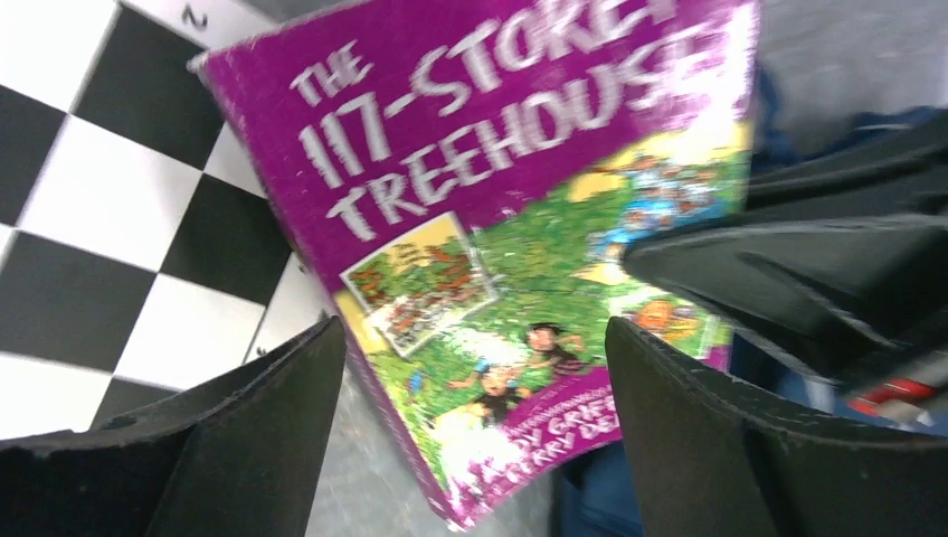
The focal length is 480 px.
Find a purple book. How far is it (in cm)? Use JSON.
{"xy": [482, 139], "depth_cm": 13.4}
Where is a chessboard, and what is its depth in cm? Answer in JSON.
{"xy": [155, 284], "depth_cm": 16.1}
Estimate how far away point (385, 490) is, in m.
0.22
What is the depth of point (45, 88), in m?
0.14
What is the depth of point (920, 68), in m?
0.42
